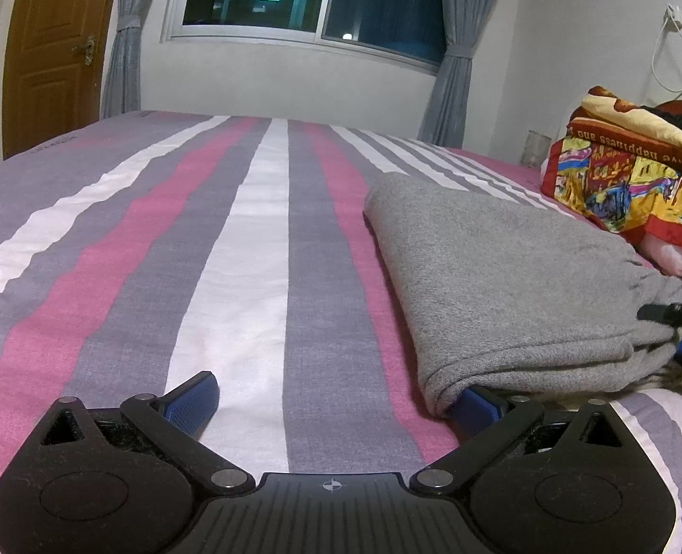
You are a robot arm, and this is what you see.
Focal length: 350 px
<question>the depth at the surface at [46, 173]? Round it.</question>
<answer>13 inches or so.</answer>
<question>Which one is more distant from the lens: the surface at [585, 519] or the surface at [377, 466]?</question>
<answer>The surface at [377, 466] is more distant.</answer>
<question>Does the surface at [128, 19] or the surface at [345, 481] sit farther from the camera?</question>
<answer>Probably the surface at [128, 19].</answer>
